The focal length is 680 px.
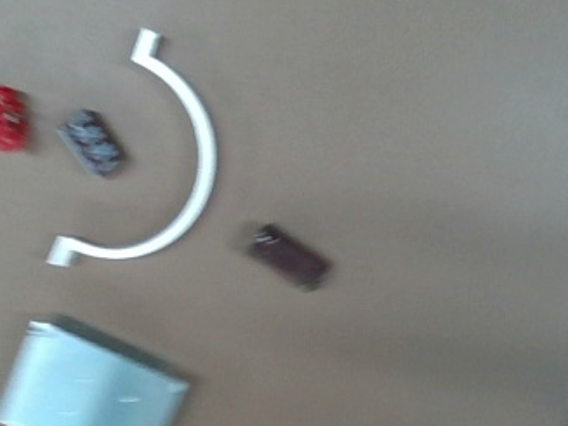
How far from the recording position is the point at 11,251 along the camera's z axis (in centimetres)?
54.9

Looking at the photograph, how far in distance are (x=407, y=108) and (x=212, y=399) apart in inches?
11.48

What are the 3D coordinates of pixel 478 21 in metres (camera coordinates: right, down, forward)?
(0.145, -0.143, 0.547)

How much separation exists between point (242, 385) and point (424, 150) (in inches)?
9.76

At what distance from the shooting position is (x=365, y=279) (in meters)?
0.572

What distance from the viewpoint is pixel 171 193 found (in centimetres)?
55.1

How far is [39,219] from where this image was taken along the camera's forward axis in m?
0.547

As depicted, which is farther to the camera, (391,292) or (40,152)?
(391,292)

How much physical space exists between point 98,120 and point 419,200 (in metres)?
0.266

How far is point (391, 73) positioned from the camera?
0.548 meters

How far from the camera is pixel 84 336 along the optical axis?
54.0 centimetres

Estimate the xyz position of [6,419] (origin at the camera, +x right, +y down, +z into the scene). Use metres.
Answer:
(-0.234, 0.173, 0.531)

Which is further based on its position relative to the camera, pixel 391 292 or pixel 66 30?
pixel 391 292

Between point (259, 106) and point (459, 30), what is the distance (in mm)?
161

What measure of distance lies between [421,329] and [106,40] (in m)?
0.349

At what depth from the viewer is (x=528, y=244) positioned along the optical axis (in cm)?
57.6

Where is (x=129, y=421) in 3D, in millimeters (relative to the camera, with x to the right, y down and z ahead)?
(-129, 174, 538)

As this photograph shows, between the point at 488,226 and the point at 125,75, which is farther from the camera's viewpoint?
the point at 488,226

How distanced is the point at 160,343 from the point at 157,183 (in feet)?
0.452

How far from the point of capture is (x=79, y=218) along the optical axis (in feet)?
1.801

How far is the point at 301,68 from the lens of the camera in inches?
21.37
